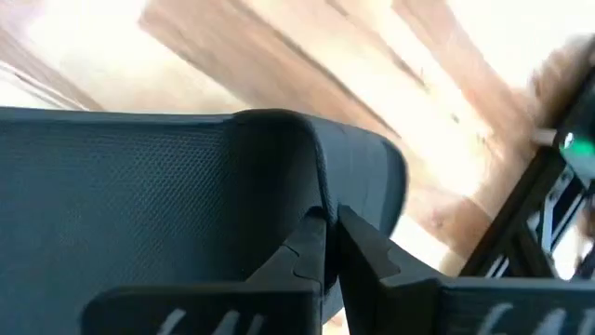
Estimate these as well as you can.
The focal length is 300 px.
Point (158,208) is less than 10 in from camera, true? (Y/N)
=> Y
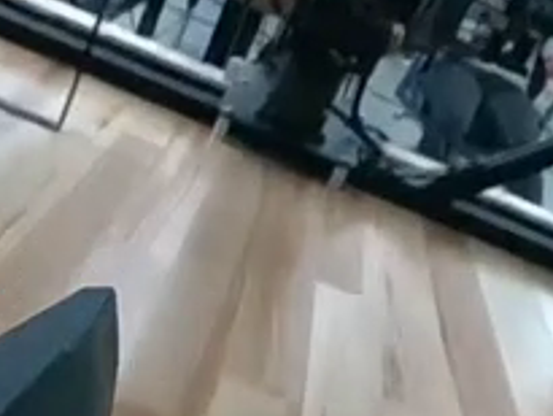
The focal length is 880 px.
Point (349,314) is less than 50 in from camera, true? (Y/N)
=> Y
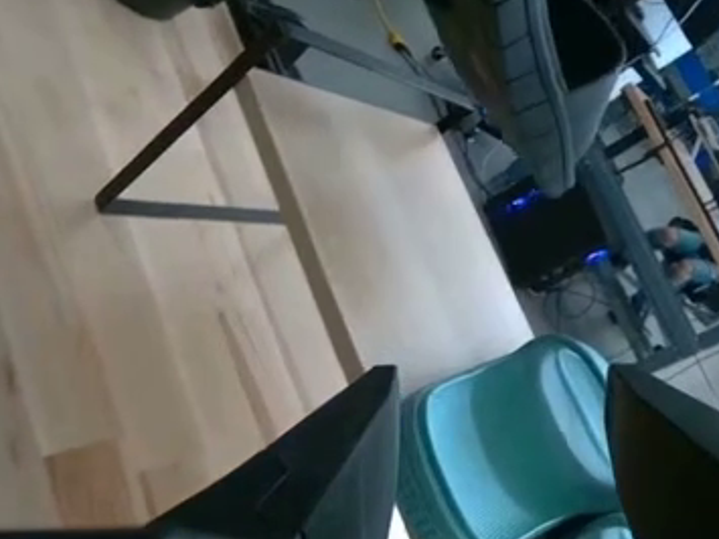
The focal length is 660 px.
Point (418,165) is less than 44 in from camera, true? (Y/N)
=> Y
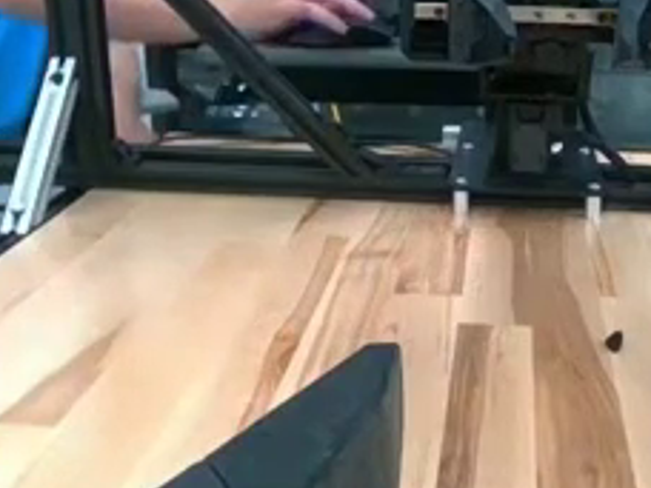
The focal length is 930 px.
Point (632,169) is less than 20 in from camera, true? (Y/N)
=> N
